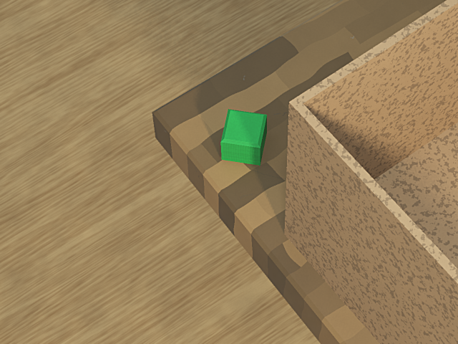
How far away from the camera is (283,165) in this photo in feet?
2.179

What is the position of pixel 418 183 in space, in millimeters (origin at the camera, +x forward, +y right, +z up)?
(654, 96, -6)

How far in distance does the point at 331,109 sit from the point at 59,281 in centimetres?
107.1

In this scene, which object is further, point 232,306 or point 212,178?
point 232,306

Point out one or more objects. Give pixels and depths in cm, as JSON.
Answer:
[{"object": "block", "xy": [244, 137], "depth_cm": 64.9}]

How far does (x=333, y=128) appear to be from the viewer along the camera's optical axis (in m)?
0.578

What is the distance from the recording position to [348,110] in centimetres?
57.4

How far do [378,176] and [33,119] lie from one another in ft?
3.642

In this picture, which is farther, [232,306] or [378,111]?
[232,306]

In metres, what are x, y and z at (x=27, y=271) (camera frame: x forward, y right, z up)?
(1.597, -0.250, -0.124)

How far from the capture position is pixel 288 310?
156.3cm

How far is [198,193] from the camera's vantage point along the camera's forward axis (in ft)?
5.407

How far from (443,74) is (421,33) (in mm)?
54

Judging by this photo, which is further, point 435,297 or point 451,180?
point 451,180

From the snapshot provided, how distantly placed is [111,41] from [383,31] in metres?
1.101

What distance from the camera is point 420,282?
527mm

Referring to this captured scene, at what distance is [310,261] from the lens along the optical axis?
2.079 ft

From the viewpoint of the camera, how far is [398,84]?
588mm
